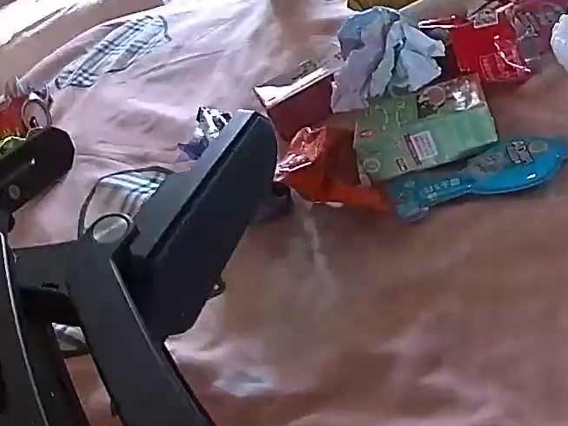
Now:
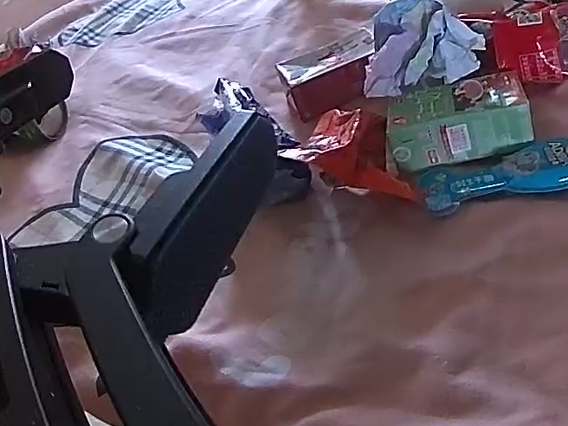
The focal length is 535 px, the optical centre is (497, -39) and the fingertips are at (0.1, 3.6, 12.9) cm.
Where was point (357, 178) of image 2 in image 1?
[327, 194]
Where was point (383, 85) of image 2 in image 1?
[348, 99]
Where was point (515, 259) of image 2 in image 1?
[482, 259]
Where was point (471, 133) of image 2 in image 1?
[435, 139]
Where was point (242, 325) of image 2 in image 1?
[232, 340]
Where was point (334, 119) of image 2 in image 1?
[305, 137]
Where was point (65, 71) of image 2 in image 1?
[65, 143]
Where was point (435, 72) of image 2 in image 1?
[400, 81]
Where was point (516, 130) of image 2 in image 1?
[479, 132]
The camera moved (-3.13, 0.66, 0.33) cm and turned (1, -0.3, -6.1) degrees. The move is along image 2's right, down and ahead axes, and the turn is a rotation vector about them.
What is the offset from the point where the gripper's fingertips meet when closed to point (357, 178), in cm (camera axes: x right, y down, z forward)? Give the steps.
Same point in image 1: (327, 194)
Lens distortion: too large to triangulate
Estimated depth ≈ 25.4 cm
Right of the camera ≈ -7.2 cm
Down from the camera ≈ 11.3 cm
From the fingertips = (right, down, depth) − fingertips = (-7.2, 11.3, 25.4) − (0.1, 3.6, 12.9) = (-7.3, 7.7, 12.5) cm
Between the fingers? no
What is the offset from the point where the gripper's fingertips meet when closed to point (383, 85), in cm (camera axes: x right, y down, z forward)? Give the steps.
Same point in image 1: (348, 99)
Lens distortion: too large to triangulate
Estimated depth ≈ 31.5 cm
Right of the camera ≈ -7.0 cm
Down from the camera ≈ 7.6 cm
From the fingertips = (right, down, depth) − fingertips = (-7.0, 7.6, 31.5) − (0.1, 3.6, 12.9) = (-7.1, 4.0, 18.6) cm
Between the fingers? no
